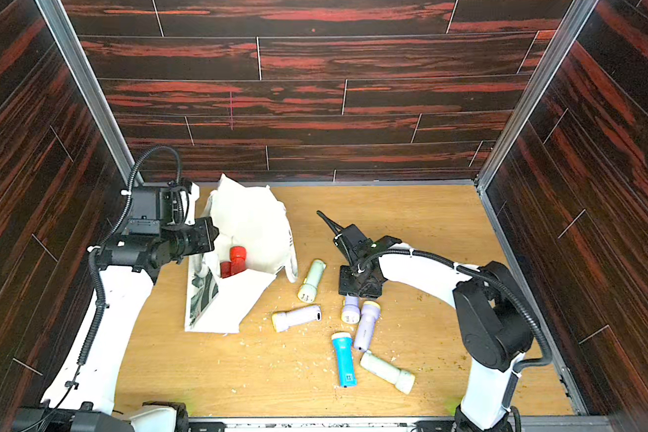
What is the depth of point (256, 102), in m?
0.977
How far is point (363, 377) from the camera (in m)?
0.831
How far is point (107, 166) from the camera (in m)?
1.082
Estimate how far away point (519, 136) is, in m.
1.067
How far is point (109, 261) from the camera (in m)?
0.500
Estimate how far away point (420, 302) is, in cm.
95.5
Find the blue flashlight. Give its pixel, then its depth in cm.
(343, 342), 85.3 cm
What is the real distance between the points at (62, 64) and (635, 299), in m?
1.345
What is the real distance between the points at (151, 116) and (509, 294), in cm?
98.1
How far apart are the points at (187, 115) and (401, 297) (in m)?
0.780
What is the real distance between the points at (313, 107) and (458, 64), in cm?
38.3
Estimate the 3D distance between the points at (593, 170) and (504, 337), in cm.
54.5
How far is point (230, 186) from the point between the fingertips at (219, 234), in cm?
12.8
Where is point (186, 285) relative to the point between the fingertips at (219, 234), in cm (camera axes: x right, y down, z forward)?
-11.2, 13.6, 14.7
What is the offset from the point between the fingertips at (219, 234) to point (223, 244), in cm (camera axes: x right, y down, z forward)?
-3.4, 3.9, 23.8
